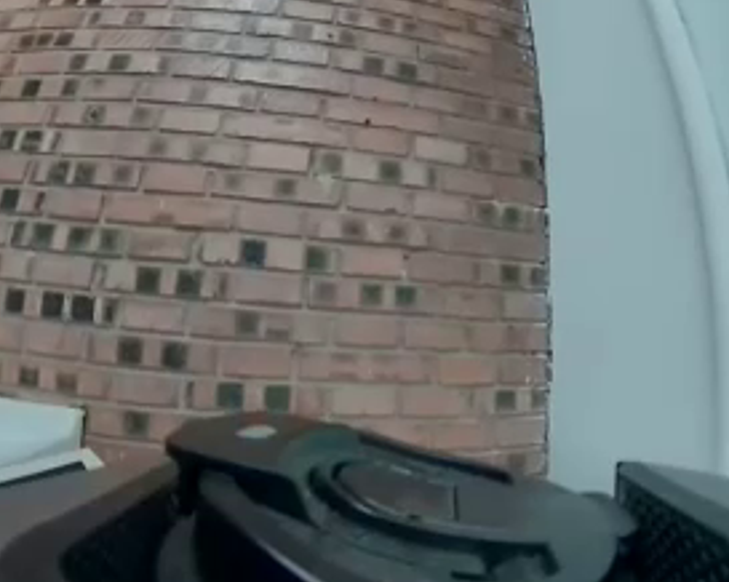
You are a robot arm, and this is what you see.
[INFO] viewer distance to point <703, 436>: 37.8cm
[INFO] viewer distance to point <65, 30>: 66.8cm
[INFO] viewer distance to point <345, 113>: 73.1cm
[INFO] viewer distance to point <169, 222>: 66.1cm
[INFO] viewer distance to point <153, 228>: 65.6cm
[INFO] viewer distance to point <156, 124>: 67.6cm
